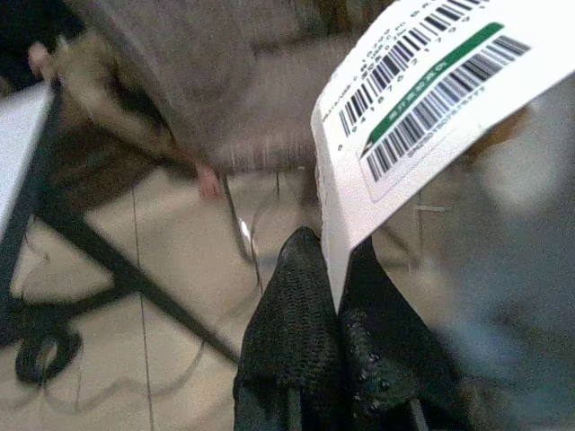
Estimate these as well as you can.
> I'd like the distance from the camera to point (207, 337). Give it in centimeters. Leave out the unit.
63
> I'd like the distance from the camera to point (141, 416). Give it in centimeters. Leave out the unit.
84
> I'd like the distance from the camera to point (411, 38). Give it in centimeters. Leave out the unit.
8
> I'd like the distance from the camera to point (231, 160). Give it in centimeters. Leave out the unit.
71
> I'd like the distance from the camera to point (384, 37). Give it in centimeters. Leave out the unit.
9
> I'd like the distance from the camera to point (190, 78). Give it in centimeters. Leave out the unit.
68
